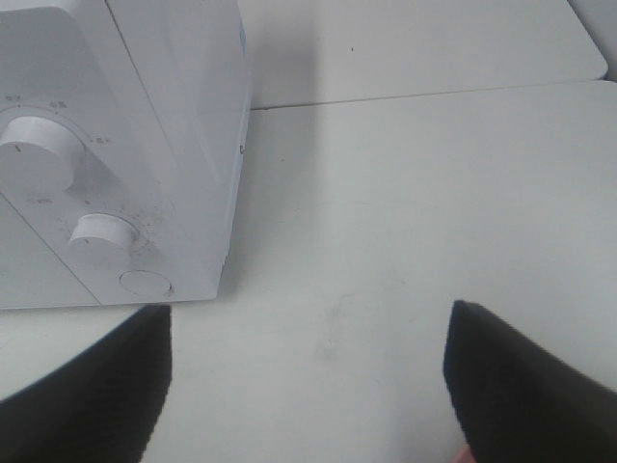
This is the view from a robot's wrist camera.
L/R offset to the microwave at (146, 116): left 8.2 cm
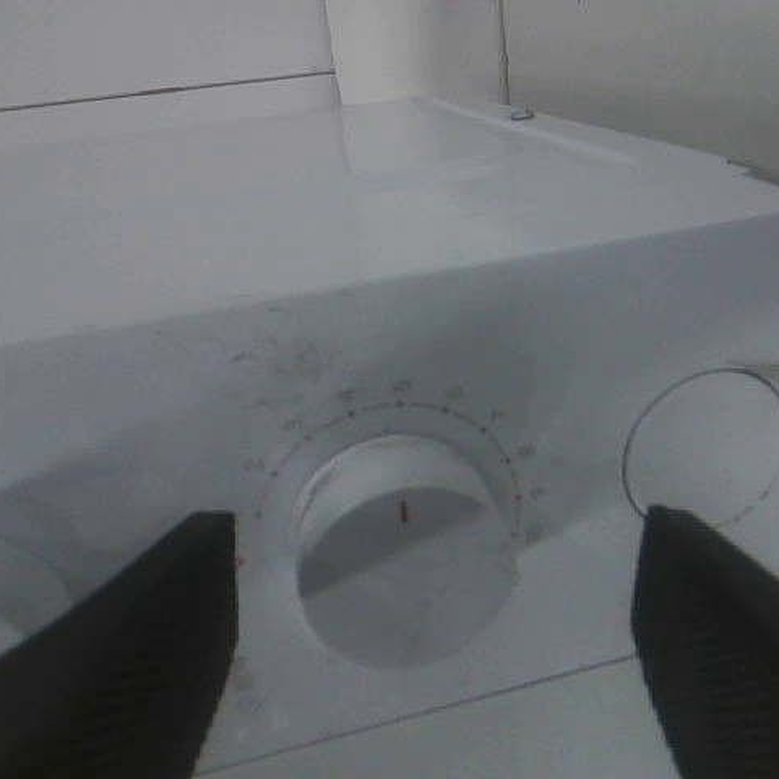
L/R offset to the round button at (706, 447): right 5.4 cm
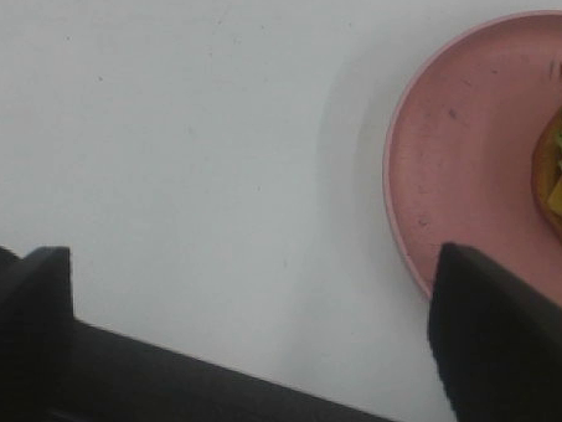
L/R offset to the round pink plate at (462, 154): right 12.1 cm
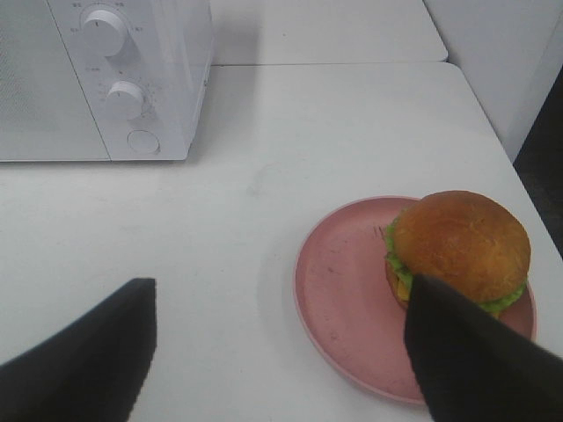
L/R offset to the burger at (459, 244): right 13.6 cm
